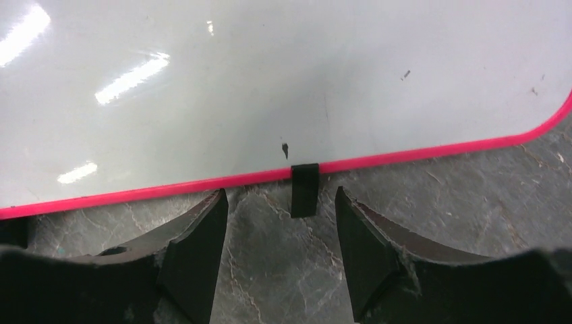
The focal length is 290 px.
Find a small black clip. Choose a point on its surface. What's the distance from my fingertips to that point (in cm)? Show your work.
Where the fingertips would meet: pixel (281, 196), depth ≈ 15.0 cm
Small black clip: pixel (305, 190), depth ≈ 14.2 cm
Forward = object depth - fingertip depth = 14.2 - 15.0 = -0.8 cm
Right of the fingertips ≈ 1.2 cm
Down from the fingertips ≈ -0.4 cm
Distance = √(forward² + right² + down²) = √((-0.8)² + 1.2² + (-0.4)²) = 1.5 cm
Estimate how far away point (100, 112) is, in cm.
11.8
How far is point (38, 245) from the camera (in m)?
0.16
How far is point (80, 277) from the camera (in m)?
0.05
